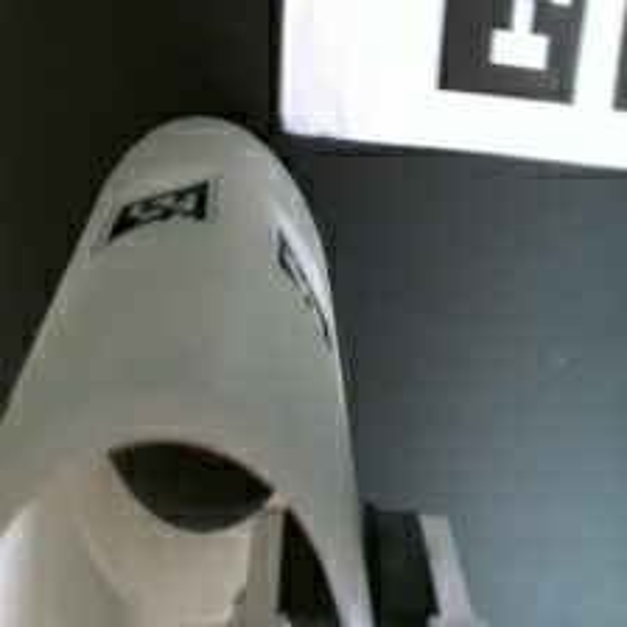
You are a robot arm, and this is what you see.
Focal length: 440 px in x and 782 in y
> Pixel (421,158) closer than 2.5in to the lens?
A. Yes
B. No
B
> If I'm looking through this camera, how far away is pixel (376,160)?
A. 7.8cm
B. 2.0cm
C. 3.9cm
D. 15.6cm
D
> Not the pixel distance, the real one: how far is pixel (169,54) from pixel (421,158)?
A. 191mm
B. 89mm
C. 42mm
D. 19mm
B
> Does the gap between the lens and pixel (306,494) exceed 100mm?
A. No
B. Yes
A
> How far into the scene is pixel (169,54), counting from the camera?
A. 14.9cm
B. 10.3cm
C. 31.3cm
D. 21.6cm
A
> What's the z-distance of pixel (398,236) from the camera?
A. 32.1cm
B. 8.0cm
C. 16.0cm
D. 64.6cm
C
